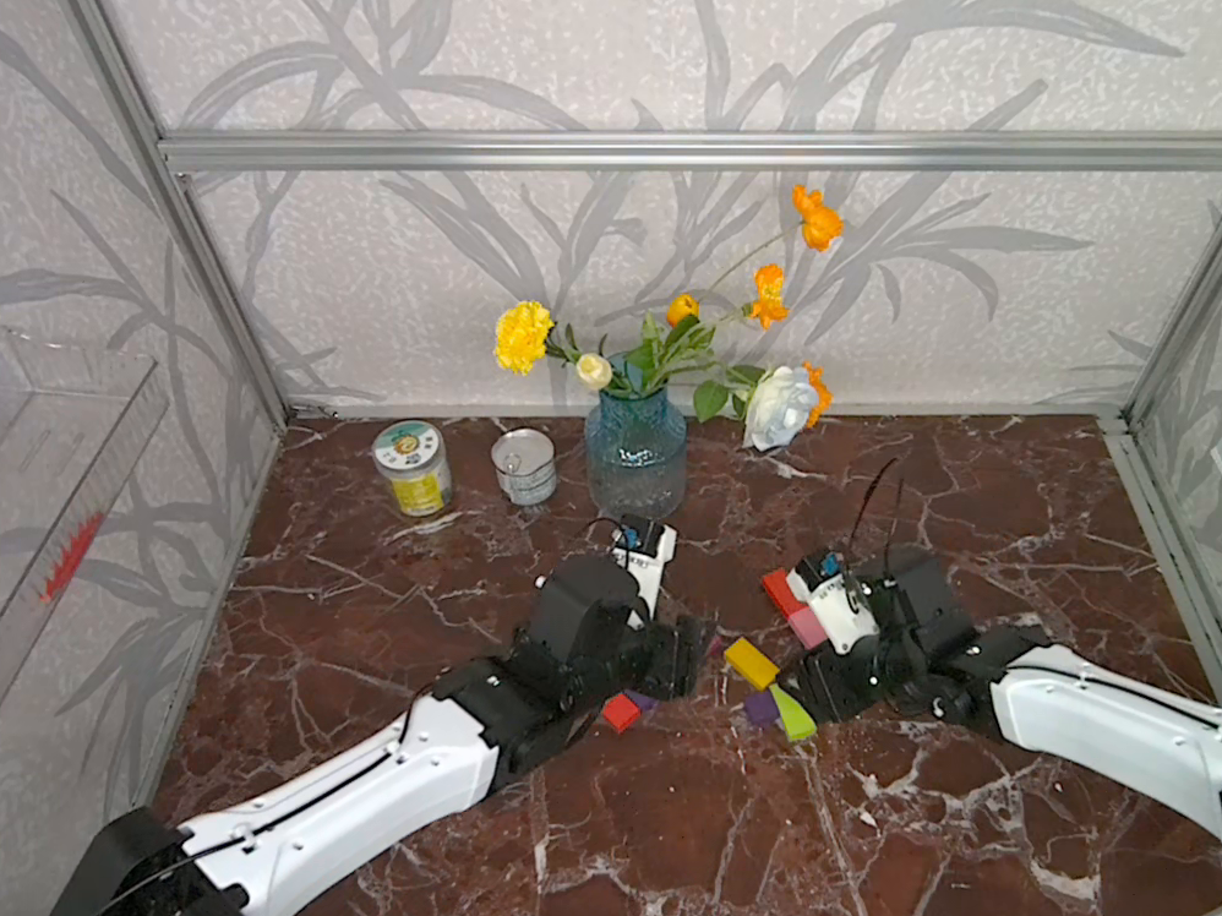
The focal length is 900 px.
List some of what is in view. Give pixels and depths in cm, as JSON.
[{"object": "aluminium frame post", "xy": [222, 293], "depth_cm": 108.0}, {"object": "blue glass vase", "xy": [638, 446], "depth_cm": 103.8}, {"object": "white tin can", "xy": [523, 457], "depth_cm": 110.7}, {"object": "yellow green tin can", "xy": [415, 457], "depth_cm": 107.0}, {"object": "yellow orange flower bouquet", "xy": [778, 404], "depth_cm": 85.1}]
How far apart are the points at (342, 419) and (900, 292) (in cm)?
76.4
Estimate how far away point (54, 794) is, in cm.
83.1
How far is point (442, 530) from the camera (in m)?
1.118
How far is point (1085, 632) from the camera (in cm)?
102.0
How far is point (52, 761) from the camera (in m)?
0.833
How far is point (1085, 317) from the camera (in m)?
1.165
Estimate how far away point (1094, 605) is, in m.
1.043
